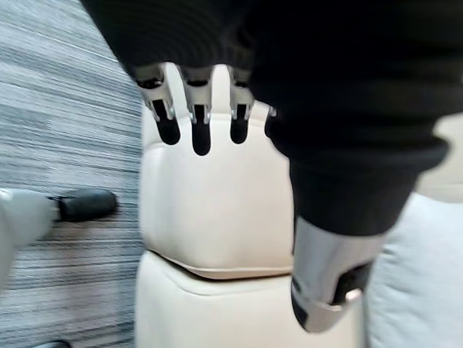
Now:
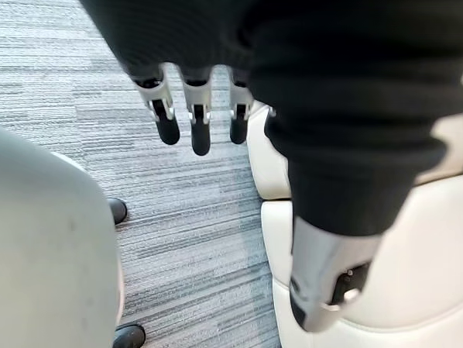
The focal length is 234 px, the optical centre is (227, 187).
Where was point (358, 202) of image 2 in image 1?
on the gripper
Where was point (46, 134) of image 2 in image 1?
out of view
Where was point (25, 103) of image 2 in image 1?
out of view
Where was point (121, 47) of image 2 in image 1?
on the gripper
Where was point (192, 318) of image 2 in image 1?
out of view
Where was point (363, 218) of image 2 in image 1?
on the gripper
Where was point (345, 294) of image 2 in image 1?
on the gripper
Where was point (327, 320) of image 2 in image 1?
on the gripper
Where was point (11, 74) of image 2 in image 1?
out of view
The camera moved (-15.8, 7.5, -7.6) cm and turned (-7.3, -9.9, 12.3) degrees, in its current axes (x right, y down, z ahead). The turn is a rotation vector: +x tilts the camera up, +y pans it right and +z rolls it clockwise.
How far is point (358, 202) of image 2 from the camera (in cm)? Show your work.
In image 1: it moves with the camera, so can't triangulate
Depth by eye ≈ 6.0 cm
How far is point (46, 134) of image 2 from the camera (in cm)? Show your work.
In image 1: out of view, so can't triangulate
Depth by eye ≈ 50.8 cm
